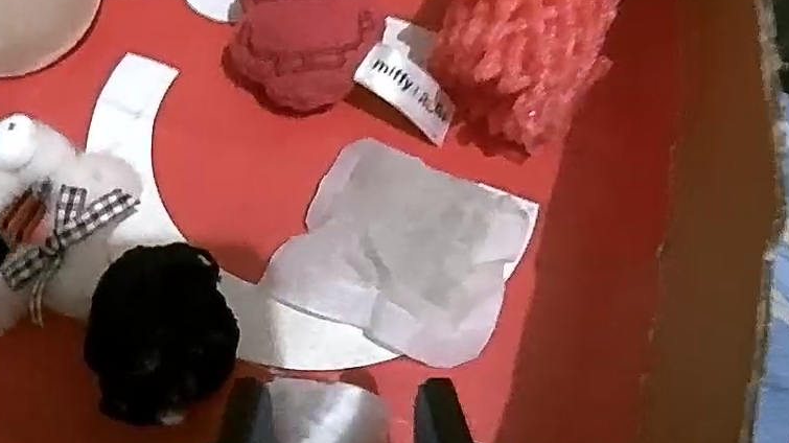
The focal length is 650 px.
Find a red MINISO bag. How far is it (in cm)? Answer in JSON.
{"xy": [605, 248], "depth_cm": 16.7}
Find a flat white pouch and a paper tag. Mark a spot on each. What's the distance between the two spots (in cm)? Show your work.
Flat white pouch: at (407, 253), depth ≈ 16.1 cm
Paper tag: at (407, 80), depth ≈ 18.4 cm
Gap in the image plane ≈ 4.9 cm
Depth gap = 18.4 - 16.1 = 2.3 cm
Distance = √(gap in the image plane² + depth gap²) = √(4.9² + 2.3²) = 5.4 cm
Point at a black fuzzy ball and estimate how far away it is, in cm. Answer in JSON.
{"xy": [161, 331], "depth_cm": 12.8}
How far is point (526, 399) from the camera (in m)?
0.157
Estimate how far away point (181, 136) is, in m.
0.186
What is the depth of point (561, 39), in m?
0.163
